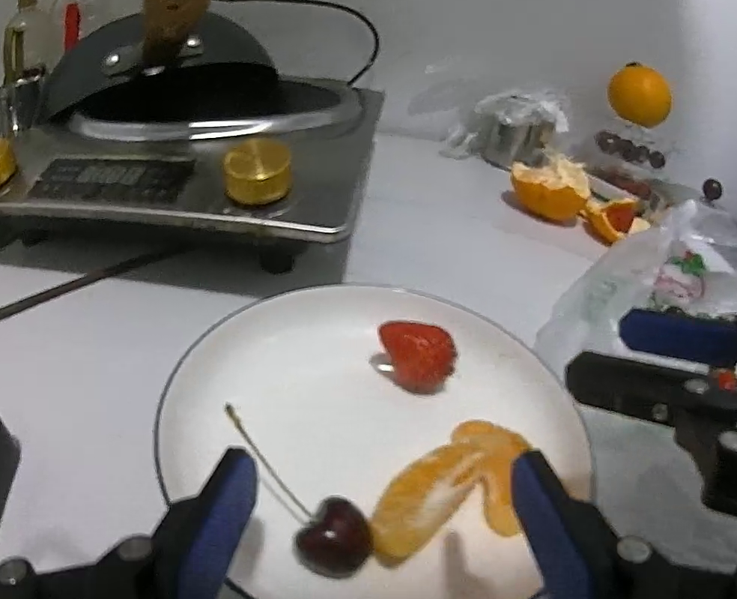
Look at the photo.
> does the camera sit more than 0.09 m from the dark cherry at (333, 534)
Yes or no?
yes
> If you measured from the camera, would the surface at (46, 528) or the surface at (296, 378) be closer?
The surface at (46, 528) is nearer.
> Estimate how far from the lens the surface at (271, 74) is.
The depth is 0.488 m.
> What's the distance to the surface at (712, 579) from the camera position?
Close to 0.056 m.
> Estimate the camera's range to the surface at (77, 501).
It's roughly 0.156 m from the lens.
